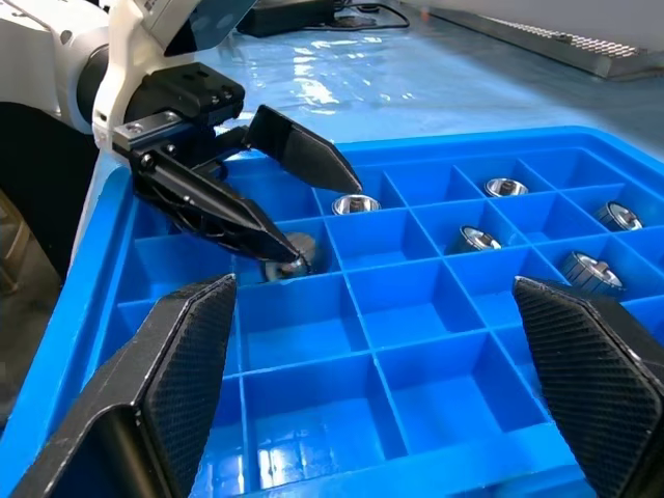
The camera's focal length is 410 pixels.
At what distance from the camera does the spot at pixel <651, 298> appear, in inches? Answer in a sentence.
The z-distance from the camera to the spot at pixel <651, 298> is 7.2 in.
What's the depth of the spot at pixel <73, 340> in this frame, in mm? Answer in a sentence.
The distance from the camera to the spot at pixel <73, 340> is 137 mm.
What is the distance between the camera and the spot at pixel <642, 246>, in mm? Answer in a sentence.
The camera is separated from the spot at pixel <642, 246> by 219 mm.
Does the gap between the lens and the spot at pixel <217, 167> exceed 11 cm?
Yes.
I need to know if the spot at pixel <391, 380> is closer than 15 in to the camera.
Yes.
